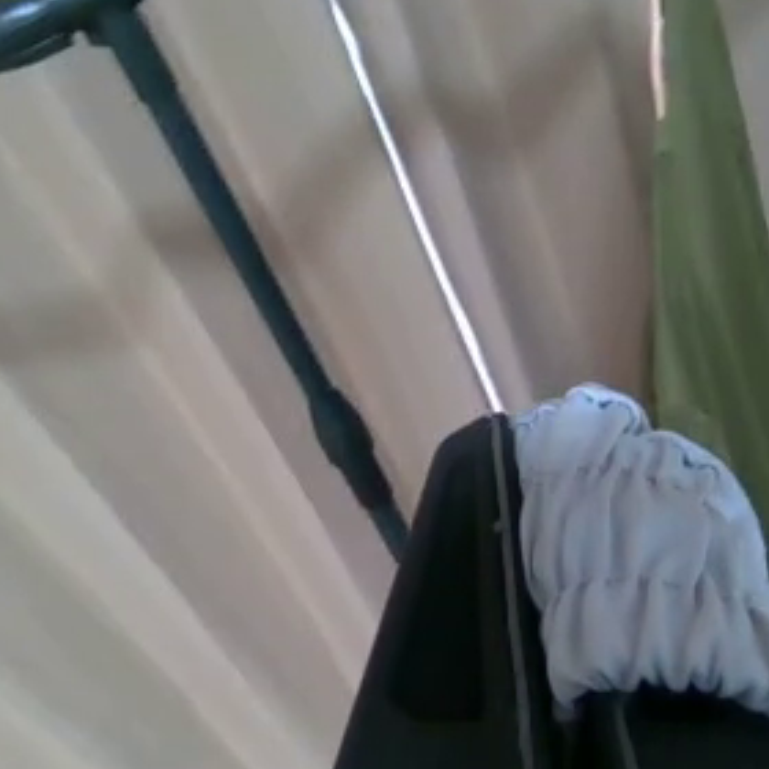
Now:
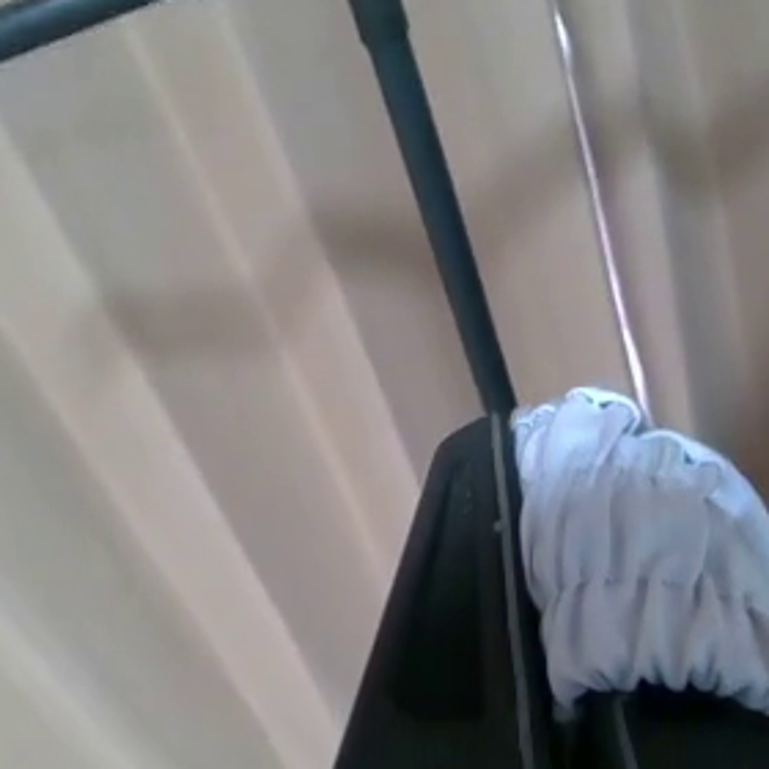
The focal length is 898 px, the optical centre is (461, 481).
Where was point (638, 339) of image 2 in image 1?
[463, 302]
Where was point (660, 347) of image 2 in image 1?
[484, 302]
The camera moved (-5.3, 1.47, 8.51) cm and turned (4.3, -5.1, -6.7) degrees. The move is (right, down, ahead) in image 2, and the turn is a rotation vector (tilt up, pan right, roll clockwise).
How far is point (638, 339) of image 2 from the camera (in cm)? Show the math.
In image 1: (463, 302)
Lens distortion: small
With the camera's turn undone = (463, 302) rotated by (-4.3, 5.1, 6.7) degrees = (559, 376)
Parallax in x = 559 - 638 = -79 px
Pixels from centre = 559 - 461 = 98 px
Depth = (focal length * move right - pixels from centre * move ahead) / parallax = (898 * (-5.3) - 98 * 8.51) / (-79) = (-4759.4 - 833.98) / (-79) = -5593.38 / (-79) = 70.8 cm
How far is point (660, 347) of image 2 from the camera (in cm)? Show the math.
In image 1: (484, 302)
Lens distortion: small
With the camera's turn undone = (484, 302) rotated by (-4.3, 5.1, 6.7) degrees = (580, 379)
Parallax in x = 580 - 660 = -80 px
Pixels from centre = 580 - 461 = 119 px
Depth = (focal length * move right - pixels from centre * move ahead) / parallax = (898 * (-5.3) - 119 * 8.51) / (-80) = (-4759.4 - 1012.69) / (-80) = -5772.09 / (-80) = 72.2 cm
